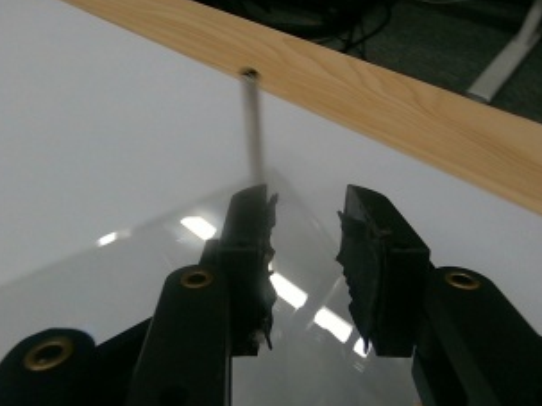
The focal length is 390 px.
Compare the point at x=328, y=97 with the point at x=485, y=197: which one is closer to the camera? The point at x=485, y=197 is nearer the lens.
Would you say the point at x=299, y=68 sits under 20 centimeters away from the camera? no
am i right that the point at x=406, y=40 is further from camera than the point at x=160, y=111 yes
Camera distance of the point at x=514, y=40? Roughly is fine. 133 centimeters, roughly.
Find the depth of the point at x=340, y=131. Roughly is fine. Estimated at 21 centimeters.
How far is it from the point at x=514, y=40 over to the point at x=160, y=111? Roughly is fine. 151 centimeters
